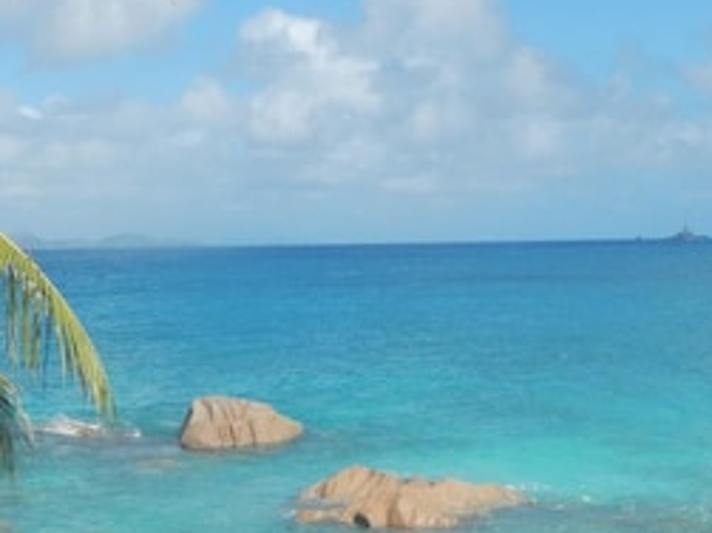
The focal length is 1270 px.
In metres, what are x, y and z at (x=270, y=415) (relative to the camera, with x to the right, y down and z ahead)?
(-2.03, 3.54, 29.86)

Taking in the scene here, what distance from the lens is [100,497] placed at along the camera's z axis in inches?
932

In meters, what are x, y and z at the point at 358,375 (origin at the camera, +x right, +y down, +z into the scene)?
(0.05, 3.92, 45.40)

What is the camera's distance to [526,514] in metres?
22.7

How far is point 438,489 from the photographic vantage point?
22337 millimetres

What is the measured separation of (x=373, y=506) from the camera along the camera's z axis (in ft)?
69.8

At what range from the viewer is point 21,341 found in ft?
21.7

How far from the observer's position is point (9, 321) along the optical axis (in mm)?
6554

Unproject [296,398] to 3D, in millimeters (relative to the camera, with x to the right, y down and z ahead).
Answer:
(-1883, 4124, 39392)

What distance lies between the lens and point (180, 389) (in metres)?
40.9

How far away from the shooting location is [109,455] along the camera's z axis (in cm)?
2798

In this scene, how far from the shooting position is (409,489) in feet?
71.8
